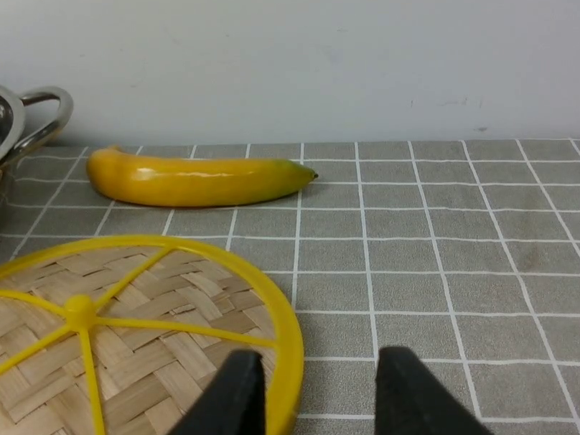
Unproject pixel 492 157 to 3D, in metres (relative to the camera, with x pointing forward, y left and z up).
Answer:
(0.535, -0.166, 0.049)

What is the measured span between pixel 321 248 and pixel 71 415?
0.659ft

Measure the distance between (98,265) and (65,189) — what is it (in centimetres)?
15.1

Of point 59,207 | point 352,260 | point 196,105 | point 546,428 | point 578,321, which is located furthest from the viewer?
point 196,105

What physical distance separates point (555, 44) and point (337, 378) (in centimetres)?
34.8

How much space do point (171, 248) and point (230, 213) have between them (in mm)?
79

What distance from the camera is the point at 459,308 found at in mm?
378

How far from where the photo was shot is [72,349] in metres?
0.32

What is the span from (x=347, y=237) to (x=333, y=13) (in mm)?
189

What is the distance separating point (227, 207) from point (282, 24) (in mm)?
158

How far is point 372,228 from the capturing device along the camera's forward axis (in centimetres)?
45.4

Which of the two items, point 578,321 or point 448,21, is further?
point 448,21

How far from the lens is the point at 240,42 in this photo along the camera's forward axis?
53.4 centimetres

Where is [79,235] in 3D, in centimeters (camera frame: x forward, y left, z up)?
(46.0, 14.8, -1.2)

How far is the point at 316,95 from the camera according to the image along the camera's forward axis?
557mm

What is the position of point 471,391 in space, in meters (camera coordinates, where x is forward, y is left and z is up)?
(0.324, -0.091, -0.087)

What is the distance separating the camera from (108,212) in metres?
0.48

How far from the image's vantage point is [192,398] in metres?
0.30

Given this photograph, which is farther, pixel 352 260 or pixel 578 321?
pixel 352 260

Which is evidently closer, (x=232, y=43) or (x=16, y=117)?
(x=16, y=117)

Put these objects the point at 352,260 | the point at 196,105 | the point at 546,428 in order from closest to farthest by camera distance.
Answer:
the point at 546,428 < the point at 352,260 < the point at 196,105

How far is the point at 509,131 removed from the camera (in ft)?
1.87

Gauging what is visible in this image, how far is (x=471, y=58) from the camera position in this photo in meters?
0.54
